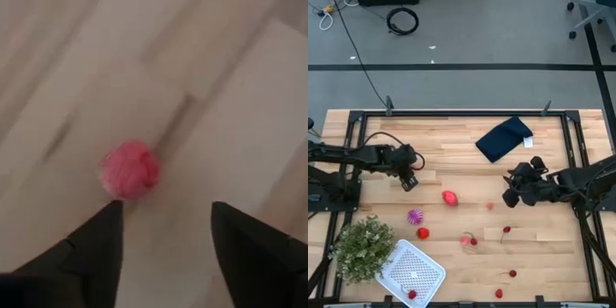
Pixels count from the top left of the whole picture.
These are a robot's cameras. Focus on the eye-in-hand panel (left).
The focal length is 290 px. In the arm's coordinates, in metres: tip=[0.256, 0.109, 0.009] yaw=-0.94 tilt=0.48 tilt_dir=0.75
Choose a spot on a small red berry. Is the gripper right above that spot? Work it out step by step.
Small red berry: pixel (129, 169)
Going straight down, the gripper lands at: (167, 214)
Offset right in the picture ≈ -0.017 m
Offset up in the picture ≈ 0.020 m
Picture right, in the arm's axes = (cos(yaw), sin(yaw)) = (cos(-0.94), sin(-0.94)) = (0.590, -0.808)
Picture up, in the arm's axes = (-sin(yaw), cos(yaw)) = (0.808, 0.590)
Move = offset right × picture right + offset up × picture up = -0.017 × (0.590, -0.808) + 0.020 × (0.808, 0.590) = (0.006, 0.026) m
Goal = tip + move = (0.256, 0.109) + (0.006, 0.026) = (0.262, 0.135) m
Length of the move = √(0.006² + 0.026²) = 0.027 m
Lined up (within 0.02 m)? 0.027 ≥ 0.02, so no
